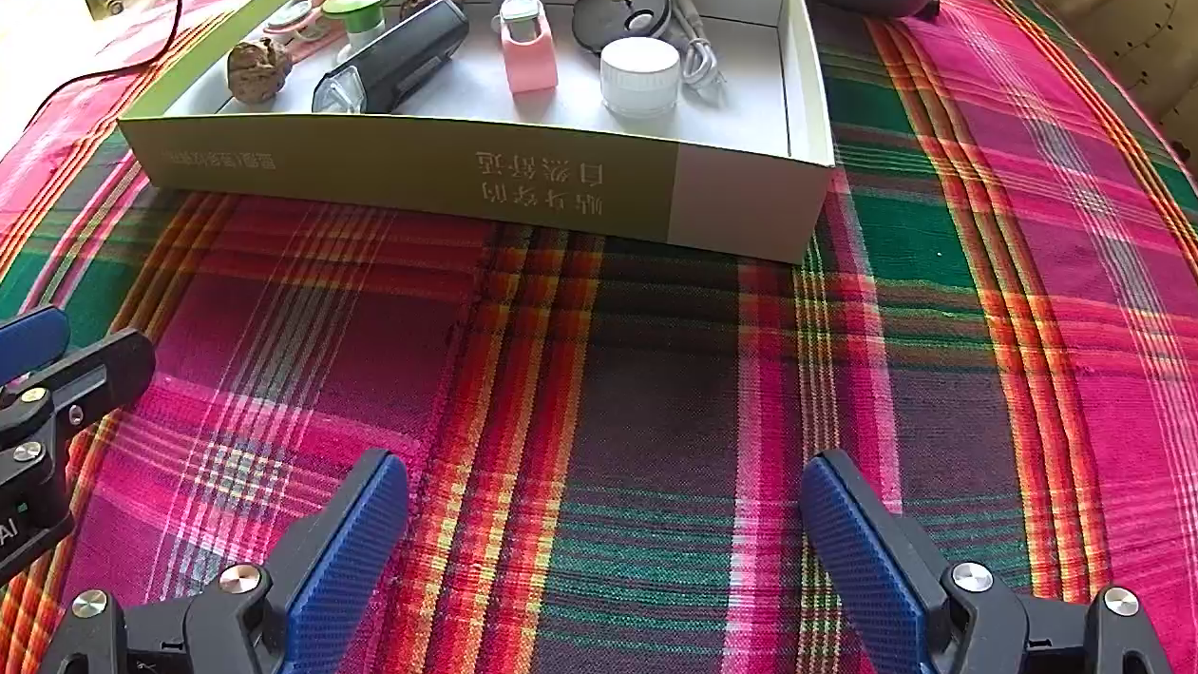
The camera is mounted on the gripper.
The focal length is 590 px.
Turning the picture a quarter turn counterclockwise, is the white cap near [640, 76] then above or below the walnut? above
In a left-to-right mirrored copy of this picture, which half holds the walnut: left or right? right
Claim one: the white cap near [640, 76] sits left of the black torch-like light. Claim two: the white cap near [640, 76] sits right of the black torch-like light. Which claim is true, the first claim or the second claim? the second claim
Cutting the print down the middle and keeping only the right piece, would you still have most of the black torch-like light? no
